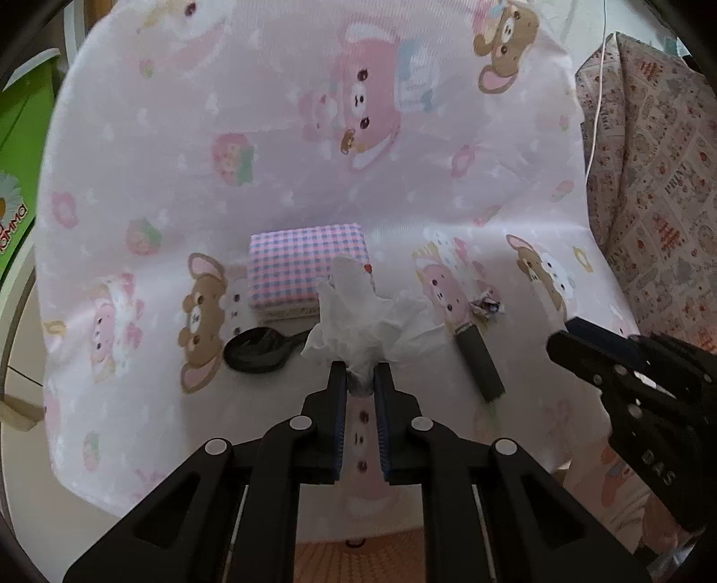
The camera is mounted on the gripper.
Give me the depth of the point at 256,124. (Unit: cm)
11.7
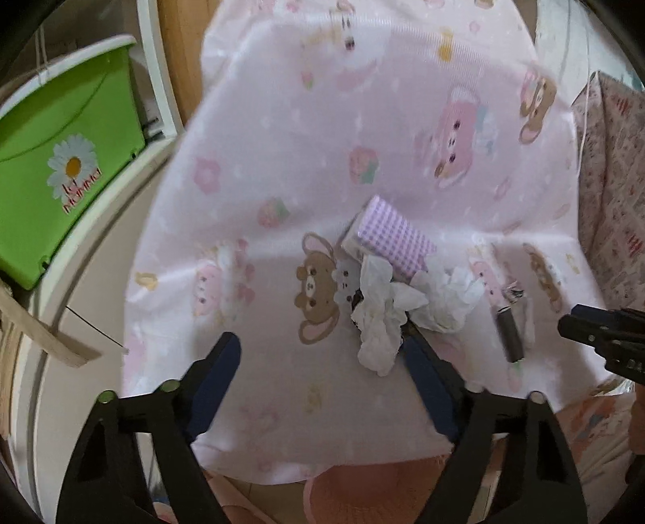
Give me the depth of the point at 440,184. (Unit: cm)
18.8
